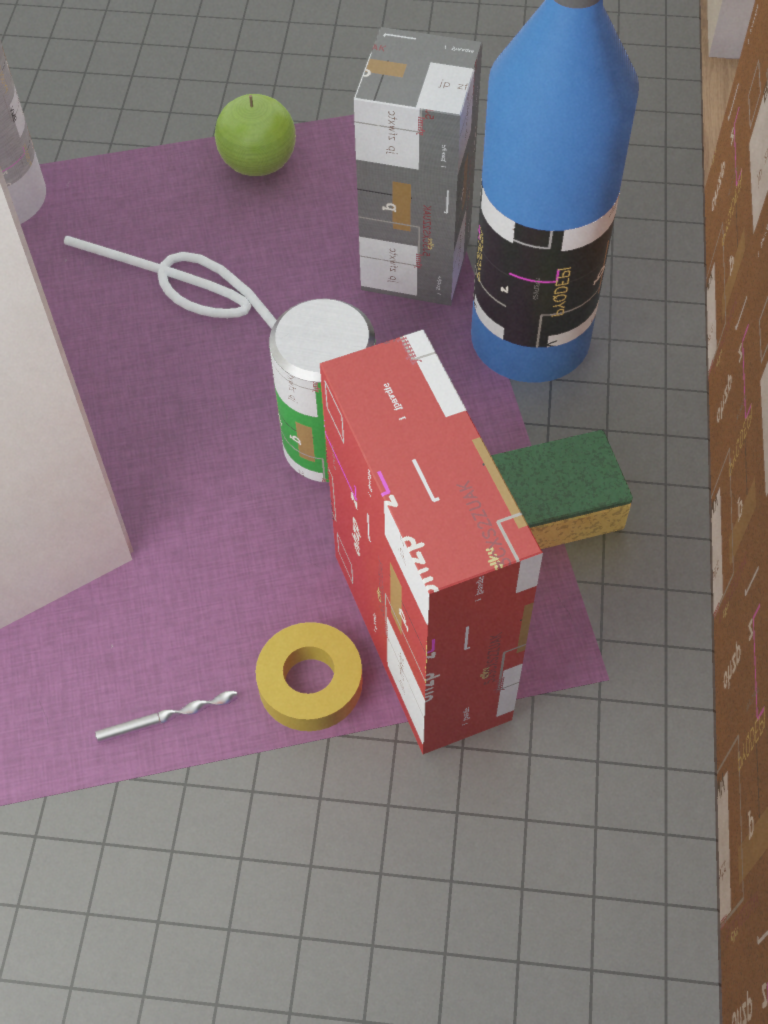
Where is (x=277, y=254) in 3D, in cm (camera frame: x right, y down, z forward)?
(-8.2, -19.8, 101.9)

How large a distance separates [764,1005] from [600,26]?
2.678 feet

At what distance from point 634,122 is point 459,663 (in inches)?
22.80

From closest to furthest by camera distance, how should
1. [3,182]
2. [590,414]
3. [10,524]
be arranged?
[3,182], [10,524], [590,414]

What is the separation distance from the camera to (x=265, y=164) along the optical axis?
3.384ft

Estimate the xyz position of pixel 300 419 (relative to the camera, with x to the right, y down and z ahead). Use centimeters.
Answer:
(-5.4, -5.9, 84.7)

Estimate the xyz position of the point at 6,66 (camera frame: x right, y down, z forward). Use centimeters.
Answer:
(-27.1, -32.0, 95.0)

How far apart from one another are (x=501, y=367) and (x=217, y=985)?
1.507 ft

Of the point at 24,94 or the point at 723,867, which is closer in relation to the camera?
the point at 24,94

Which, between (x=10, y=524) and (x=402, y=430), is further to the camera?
(x=10, y=524)

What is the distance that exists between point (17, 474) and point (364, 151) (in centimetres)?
32.0

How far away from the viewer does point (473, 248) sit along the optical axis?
1021 mm

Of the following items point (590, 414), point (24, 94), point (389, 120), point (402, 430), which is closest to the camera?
point (402, 430)

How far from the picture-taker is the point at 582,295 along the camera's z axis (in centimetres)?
88.3

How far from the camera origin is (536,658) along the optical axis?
2.748 ft

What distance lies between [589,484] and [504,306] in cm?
13.6

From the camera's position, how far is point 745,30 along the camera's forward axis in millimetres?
2099

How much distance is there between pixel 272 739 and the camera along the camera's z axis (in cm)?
81.1

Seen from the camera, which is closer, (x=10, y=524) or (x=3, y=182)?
(x=3, y=182)

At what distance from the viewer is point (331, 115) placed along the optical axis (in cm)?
110.0

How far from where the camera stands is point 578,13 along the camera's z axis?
71.8 centimetres

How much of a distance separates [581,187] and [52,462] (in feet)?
1.152

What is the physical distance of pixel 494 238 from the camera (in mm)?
851
